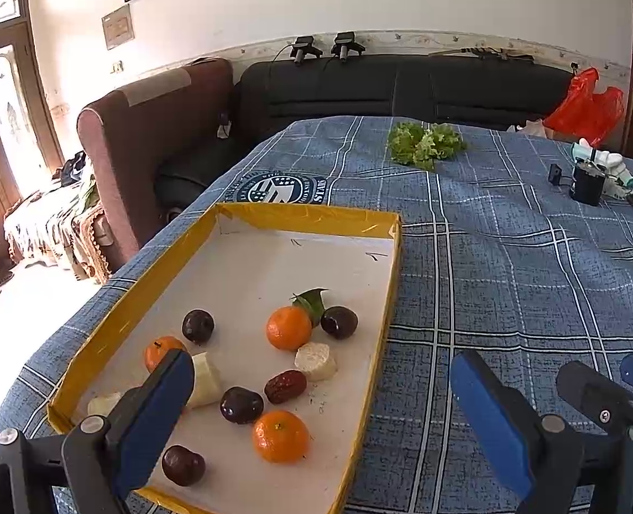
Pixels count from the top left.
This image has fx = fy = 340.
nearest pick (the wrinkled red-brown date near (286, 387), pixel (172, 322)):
wrinkled red-brown date near (286, 387)
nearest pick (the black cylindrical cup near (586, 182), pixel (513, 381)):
pixel (513, 381)
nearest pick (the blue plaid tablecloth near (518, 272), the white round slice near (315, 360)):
white round slice
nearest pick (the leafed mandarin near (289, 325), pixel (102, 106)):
leafed mandarin near (289, 325)
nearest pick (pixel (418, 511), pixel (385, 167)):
pixel (418, 511)
